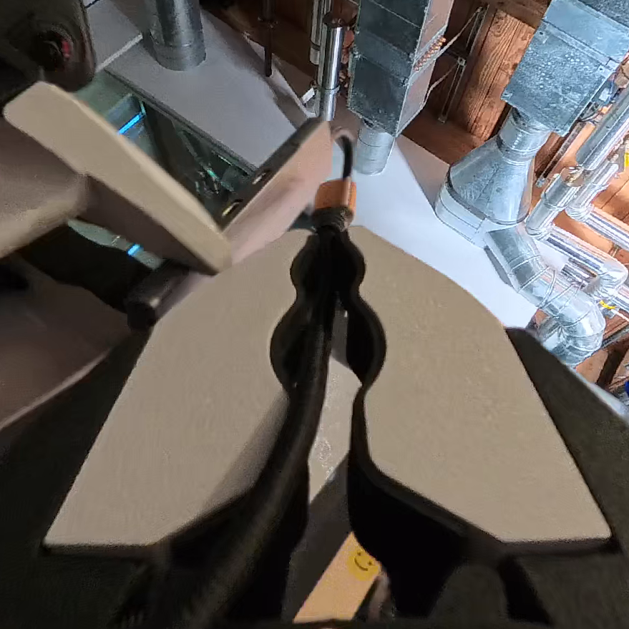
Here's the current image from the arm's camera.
camera range to point (356, 360) - 107 mm
point (421, 471) depth from viewpoint - 74 mm
depth reading for point (512, 544) - 66 mm
measured distance point (164, 549) to point (517, 428) - 47 mm
